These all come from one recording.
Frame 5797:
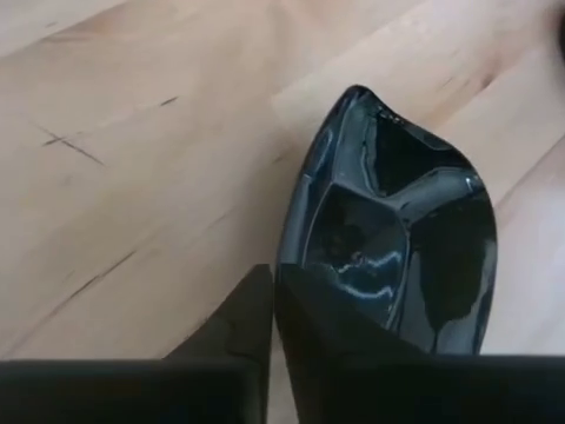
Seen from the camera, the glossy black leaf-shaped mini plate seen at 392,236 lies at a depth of 13 centimeters.
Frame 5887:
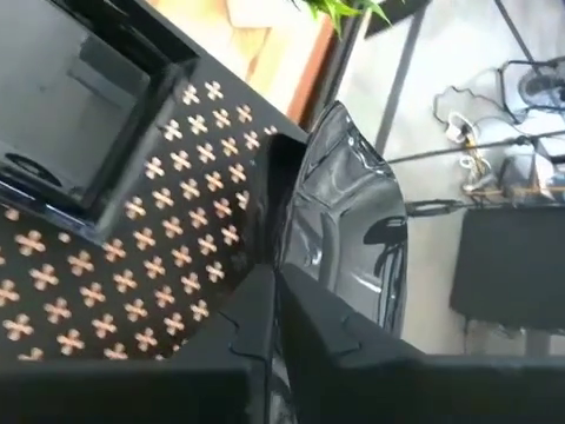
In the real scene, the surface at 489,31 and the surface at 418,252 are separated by 152 centimeters, point to point.
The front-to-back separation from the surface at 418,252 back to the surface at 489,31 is 51 centimeters.
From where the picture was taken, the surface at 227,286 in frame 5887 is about 15 centimeters away.
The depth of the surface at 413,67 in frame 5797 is 16 centimeters.
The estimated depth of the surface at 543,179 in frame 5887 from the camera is 243 centimeters.
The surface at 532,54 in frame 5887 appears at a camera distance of 287 centimeters.
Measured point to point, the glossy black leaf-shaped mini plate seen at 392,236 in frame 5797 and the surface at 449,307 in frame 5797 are 3 centimeters apart.
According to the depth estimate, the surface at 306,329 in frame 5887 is 8 centimeters from the camera.
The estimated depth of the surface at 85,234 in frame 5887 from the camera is 12 centimeters.
